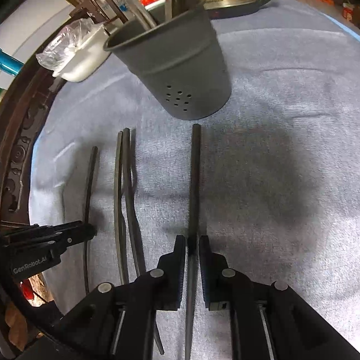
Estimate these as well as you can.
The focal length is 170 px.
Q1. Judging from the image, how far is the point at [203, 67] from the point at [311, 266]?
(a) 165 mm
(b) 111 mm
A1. a

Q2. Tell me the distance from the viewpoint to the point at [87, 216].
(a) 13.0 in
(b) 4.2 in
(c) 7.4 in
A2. c

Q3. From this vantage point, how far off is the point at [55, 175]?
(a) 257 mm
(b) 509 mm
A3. a

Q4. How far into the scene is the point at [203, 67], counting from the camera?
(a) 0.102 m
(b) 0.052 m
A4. a

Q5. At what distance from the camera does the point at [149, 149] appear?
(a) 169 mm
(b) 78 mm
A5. a

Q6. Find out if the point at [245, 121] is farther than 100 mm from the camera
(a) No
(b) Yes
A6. b

